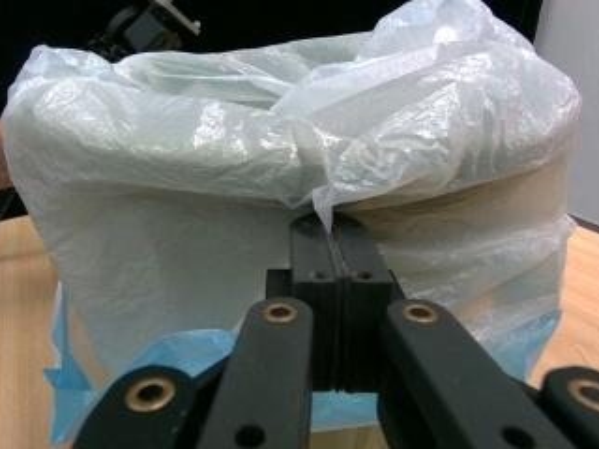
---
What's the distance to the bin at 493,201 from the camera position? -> Approximately 0.126 m.
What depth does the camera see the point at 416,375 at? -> Approximately 0.060 m.
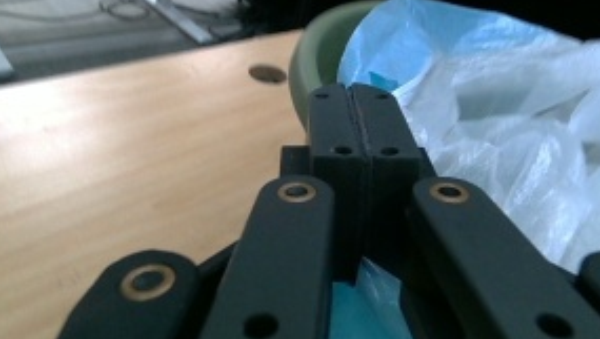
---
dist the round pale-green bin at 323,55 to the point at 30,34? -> Approximately 1.873 m.
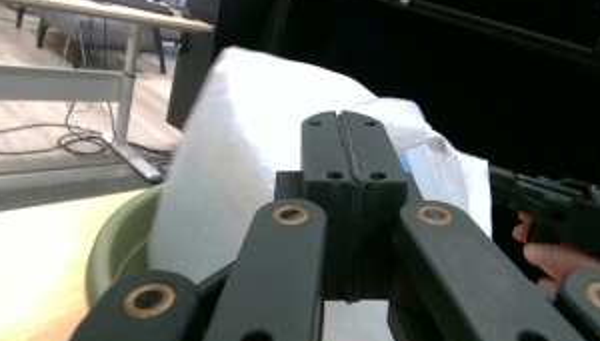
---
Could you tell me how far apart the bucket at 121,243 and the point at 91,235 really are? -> Approximately 0.337 m.
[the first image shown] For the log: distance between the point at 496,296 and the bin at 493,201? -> Approximately 0.048 m.
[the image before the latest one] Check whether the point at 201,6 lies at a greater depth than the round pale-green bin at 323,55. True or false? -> True.
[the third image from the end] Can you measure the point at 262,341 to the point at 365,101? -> Approximately 0.076 m.
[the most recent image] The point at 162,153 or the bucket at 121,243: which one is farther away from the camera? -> The point at 162,153.
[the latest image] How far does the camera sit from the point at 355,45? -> Approximately 1.556 m.
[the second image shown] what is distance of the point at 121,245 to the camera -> Approximately 0.329 m.
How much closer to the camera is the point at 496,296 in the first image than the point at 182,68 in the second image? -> 0.377 m.
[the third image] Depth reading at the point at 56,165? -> Approximately 1.888 m.
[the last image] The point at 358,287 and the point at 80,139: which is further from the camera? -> The point at 80,139.
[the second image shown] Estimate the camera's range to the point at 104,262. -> Approximately 0.317 m.
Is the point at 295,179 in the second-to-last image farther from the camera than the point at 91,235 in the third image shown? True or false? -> False.
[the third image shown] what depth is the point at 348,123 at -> Approximately 0.119 m.
